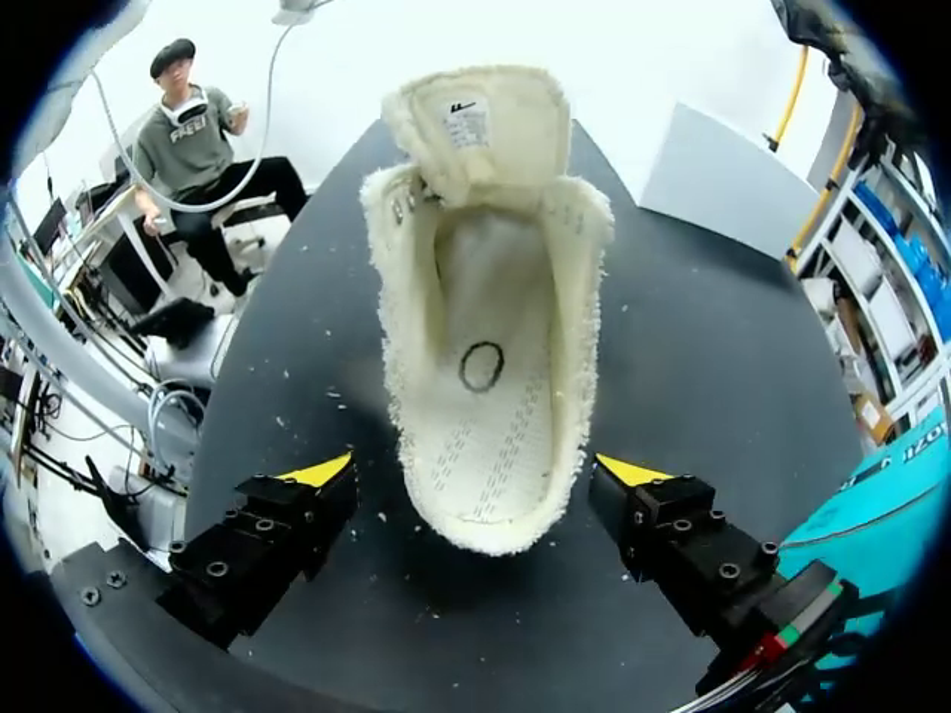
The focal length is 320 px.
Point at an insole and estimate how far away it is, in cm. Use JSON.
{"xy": [483, 441], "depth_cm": 14.4}
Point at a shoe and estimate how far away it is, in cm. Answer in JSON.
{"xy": [486, 241], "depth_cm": 22.6}
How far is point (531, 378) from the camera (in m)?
0.164
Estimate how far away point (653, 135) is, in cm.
24.1
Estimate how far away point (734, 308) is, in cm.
22.5
